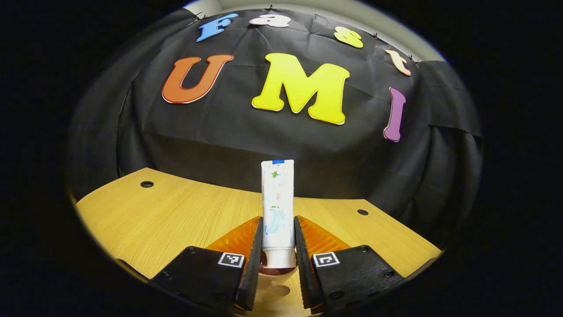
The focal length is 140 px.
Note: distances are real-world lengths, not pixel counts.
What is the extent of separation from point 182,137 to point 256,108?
0.931 feet

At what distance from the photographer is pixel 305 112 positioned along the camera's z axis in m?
0.448

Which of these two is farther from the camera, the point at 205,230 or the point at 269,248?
the point at 205,230

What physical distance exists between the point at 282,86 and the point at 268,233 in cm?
48.4

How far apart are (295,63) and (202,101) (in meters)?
0.380

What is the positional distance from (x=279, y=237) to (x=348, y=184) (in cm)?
51.3

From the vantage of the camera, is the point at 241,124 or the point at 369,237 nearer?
the point at 369,237

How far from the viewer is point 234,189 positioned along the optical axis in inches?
18.68

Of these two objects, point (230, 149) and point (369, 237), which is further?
point (230, 149)

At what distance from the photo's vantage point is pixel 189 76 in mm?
370

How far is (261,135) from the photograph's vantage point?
444 millimetres

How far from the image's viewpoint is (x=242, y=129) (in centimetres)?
43.2

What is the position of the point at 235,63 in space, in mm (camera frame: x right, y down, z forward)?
(-169, -423, 393)

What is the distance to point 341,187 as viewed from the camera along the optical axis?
528 millimetres

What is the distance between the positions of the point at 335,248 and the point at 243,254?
6.3cm

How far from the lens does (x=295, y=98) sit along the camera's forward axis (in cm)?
43.6

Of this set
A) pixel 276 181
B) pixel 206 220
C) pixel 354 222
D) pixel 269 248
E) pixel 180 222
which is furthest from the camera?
pixel 354 222

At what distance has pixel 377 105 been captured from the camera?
46.8cm

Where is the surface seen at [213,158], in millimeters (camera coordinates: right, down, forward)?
(-223, -10, 437)

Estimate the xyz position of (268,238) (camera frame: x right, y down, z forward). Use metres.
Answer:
(-0.009, 0.076, 0.104)

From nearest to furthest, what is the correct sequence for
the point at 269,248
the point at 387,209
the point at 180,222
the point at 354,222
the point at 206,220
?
1. the point at 269,248
2. the point at 180,222
3. the point at 206,220
4. the point at 354,222
5. the point at 387,209

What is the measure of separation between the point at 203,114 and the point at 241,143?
183 mm

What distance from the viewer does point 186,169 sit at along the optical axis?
43.1 cm
